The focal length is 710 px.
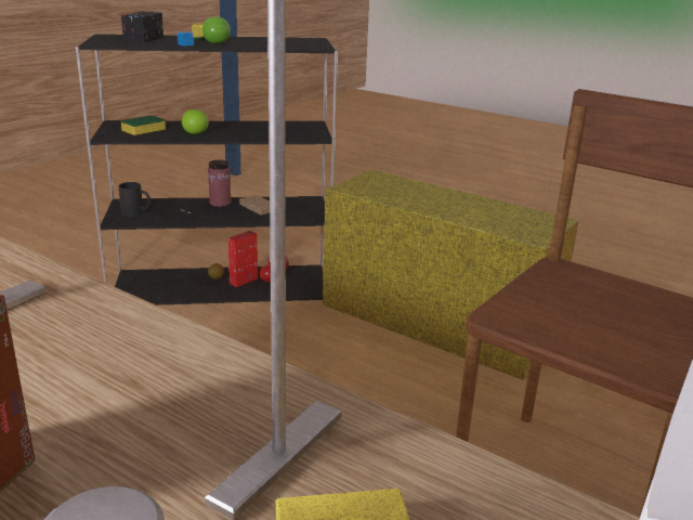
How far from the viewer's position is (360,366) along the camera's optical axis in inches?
80.69

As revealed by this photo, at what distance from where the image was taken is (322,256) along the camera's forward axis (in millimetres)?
2621

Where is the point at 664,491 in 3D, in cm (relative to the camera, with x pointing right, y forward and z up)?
(11.0, 24.7, -8.0)

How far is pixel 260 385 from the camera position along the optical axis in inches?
29.18

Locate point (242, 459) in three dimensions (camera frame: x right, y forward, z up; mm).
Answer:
(-93, 637, -179)

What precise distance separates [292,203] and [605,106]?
4.000 ft

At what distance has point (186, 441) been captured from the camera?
2.155 feet

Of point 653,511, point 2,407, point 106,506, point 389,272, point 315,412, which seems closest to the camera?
point 653,511

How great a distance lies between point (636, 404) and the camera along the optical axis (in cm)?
193.0

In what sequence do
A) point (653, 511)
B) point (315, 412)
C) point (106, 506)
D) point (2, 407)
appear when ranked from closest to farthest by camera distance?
point (653, 511), point (106, 506), point (2, 407), point (315, 412)

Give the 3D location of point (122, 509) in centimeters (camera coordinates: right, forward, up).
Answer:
(-13.6, 43.2, -15.1)

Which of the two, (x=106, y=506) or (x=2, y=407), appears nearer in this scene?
(x=106, y=506)

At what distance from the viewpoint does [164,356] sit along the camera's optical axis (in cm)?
78.3

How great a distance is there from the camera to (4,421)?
1.905 feet

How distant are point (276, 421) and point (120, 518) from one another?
0.669 feet

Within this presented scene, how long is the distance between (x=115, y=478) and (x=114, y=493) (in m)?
0.180

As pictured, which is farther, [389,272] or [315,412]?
[389,272]

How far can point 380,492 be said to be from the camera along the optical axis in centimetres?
57.2

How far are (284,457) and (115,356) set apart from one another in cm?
26.1

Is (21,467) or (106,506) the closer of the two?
(106,506)

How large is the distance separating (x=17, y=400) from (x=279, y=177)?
0.294 meters

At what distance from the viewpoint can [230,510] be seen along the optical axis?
567mm

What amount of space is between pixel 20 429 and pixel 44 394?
11.7 centimetres
